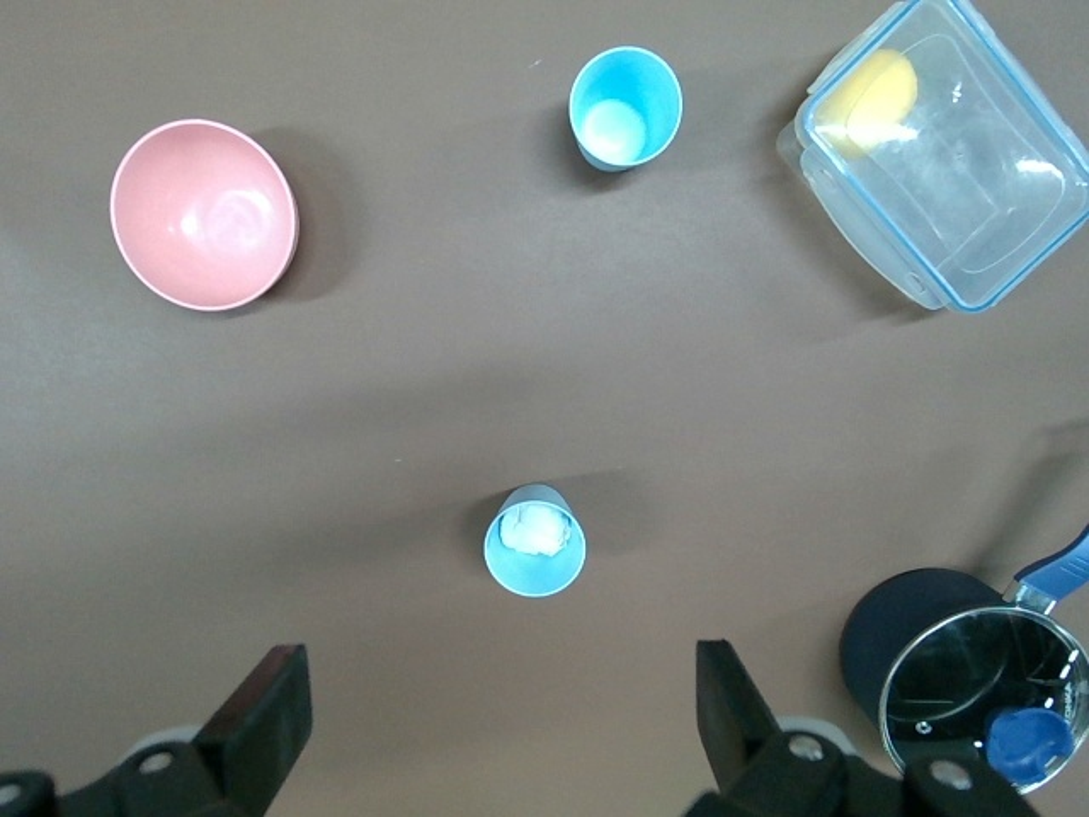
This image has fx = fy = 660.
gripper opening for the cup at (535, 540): 0.082 m
